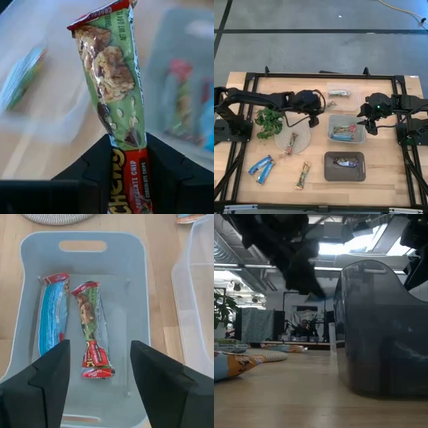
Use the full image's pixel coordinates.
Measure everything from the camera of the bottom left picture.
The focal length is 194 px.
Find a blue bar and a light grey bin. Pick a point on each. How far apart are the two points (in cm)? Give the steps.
Blue bar: at (53, 315), depth ≈ 24.3 cm
Light grey bin: at (85, 250), depth ≈ 26.6 cm
Offset in the image plane ≈ 9.9 cm
Depth offset = 26.6 − 24.3 = 2.3 cm
Straight-line distance = √(offset in the image plane² + depth offset²) = √(9.9² + 2.3²) = 10.2 cm
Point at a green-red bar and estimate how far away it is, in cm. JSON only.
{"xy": [91, 330], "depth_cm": 22.8}
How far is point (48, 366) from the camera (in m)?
0.074
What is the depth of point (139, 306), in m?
0.207
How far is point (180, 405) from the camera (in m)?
0.062
